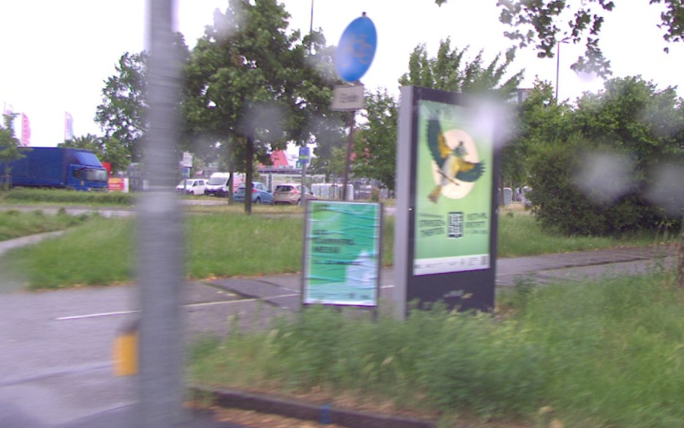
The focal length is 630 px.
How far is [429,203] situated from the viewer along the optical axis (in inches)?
254

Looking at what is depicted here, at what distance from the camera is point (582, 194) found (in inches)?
718

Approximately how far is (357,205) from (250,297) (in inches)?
127

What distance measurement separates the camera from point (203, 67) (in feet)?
61.3

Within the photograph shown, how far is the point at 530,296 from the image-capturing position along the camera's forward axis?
6.82 m

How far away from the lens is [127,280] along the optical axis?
8.99 meters

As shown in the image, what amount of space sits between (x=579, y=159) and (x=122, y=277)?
13.6 metres

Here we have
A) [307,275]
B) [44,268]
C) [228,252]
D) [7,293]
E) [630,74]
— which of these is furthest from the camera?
[630,74]

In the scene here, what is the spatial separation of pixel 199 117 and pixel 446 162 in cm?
1323

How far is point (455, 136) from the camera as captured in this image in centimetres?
665

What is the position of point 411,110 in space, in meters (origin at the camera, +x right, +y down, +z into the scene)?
(0.70, -0.99, 6.23)

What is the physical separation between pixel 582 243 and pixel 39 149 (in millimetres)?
39059

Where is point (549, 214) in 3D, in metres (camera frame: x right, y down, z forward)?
(6.30, 0.02, 18.82)

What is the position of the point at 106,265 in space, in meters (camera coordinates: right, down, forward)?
(-3.33, 0.70, 9.27)

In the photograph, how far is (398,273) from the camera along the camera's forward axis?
6393mm

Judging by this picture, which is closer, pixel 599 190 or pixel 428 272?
pixel 428 272

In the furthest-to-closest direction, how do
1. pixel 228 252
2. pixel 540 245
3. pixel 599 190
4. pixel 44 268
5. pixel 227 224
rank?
pixel 599 190 > pixel 227 224 > pixel 540 245 > pixel 228 252 > pixel 44 268

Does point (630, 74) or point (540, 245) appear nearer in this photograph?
point (540, 245)

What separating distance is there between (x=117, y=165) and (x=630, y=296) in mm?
81157

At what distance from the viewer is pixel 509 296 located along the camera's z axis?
7.66 metres

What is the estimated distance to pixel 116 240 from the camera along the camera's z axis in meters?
11.2

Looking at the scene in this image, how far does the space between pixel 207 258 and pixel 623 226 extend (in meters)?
13.1

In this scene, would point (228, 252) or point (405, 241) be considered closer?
point (405, 241)
